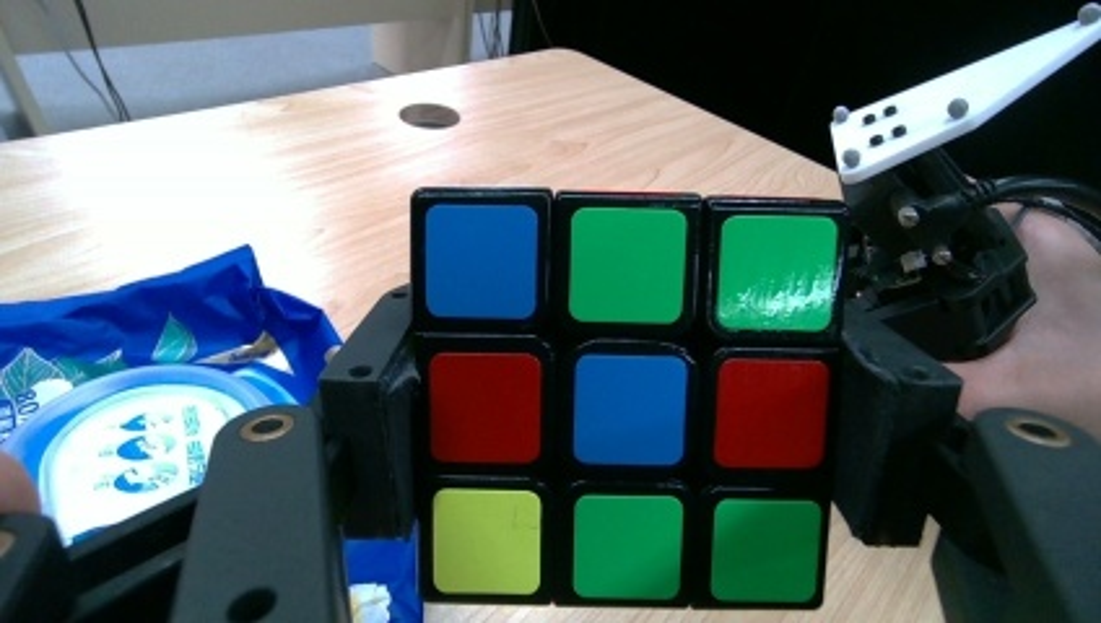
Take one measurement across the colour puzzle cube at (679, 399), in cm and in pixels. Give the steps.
Physical size ≈ 6.1 cm
Endpoints: (424, 393), (834, 404)
Size in pixels = √((834 - 424)² + (404 - 393)²) = 410 px
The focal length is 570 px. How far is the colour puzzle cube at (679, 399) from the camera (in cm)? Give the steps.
Depth = focal length × physical size / size in pixels = 570 × 6.1 / 410 = 8.5 cm
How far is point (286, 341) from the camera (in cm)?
23.1
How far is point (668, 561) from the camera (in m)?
0.084
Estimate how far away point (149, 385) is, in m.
0.193
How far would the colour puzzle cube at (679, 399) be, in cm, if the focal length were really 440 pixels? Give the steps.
Depth = focal length × physical size / size in pixels = 440 × 6.1 / 410 = 6.5 cm
